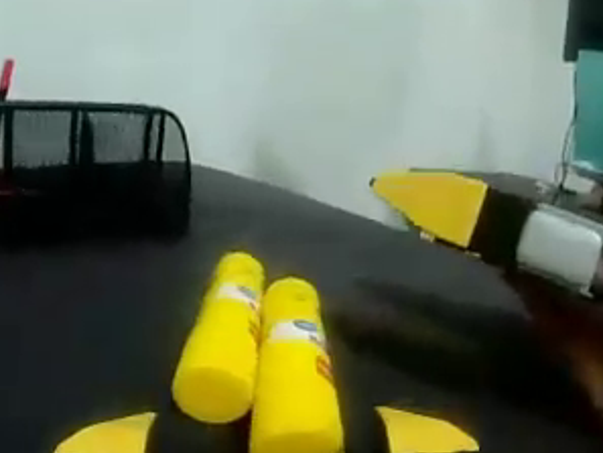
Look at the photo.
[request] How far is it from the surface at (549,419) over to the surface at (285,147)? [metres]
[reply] 0.725 metres
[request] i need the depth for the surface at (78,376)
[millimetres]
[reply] 149 millimetres
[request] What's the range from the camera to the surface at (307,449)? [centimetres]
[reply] 11.4 centimetres
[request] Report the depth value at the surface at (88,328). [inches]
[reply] 7.3 inches
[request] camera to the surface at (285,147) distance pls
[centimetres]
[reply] 83.1 centimetres
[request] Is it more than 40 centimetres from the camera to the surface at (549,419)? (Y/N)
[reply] N
